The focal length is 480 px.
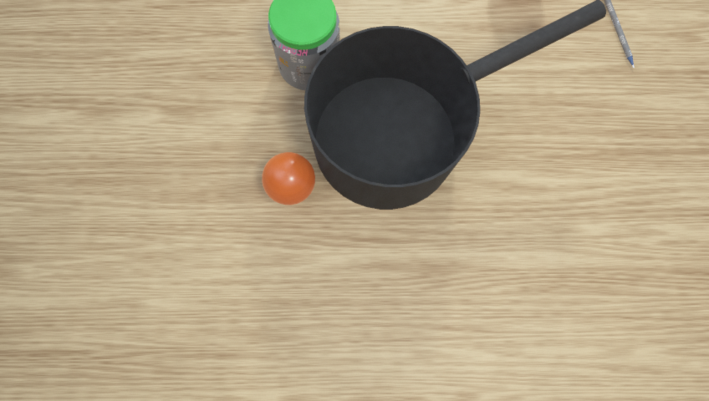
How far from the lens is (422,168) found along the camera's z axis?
25.20 inches

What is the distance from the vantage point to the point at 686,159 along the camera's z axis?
2.139 ft

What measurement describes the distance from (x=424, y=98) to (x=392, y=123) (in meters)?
0.06

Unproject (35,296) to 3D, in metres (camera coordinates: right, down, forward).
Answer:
(-0.397, 0.120, 0.596)

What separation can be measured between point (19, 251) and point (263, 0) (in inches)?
18.68

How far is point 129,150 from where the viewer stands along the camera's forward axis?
0.65 meters

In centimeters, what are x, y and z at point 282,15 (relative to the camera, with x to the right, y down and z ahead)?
(-8.6, -22.0, 57.0)

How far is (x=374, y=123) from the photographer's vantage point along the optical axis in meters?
0.66

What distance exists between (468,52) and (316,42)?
246mm

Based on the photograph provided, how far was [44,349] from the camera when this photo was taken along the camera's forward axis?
1.903 ft

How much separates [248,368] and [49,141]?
0.41 m

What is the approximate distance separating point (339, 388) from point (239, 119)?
0.38m

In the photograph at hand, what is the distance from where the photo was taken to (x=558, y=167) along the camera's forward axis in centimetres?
64.7

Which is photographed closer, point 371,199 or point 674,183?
point 371,199

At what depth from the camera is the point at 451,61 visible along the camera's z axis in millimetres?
575

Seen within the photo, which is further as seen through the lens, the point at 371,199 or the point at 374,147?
the point at 374,147

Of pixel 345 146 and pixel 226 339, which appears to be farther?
pixel 345 146

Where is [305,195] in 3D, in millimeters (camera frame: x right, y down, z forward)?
(-60, -7, 590)

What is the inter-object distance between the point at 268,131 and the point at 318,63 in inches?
5.57

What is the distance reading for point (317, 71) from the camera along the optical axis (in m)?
0.56

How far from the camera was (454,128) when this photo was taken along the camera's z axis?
646 millimetres
